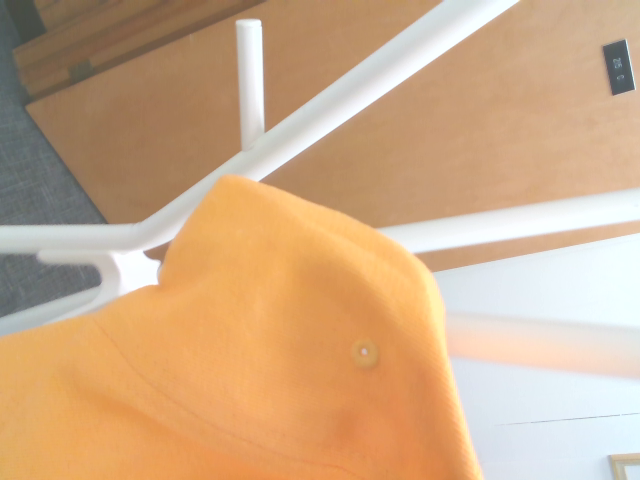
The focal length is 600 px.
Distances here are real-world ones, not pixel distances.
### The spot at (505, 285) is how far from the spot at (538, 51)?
roughly 0.75 metres

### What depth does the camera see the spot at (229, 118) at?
roughly 1.66 metres

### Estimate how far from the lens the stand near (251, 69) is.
roughly 0.30 metres

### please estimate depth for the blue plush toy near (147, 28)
not found

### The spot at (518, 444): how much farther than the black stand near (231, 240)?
no black stand in view

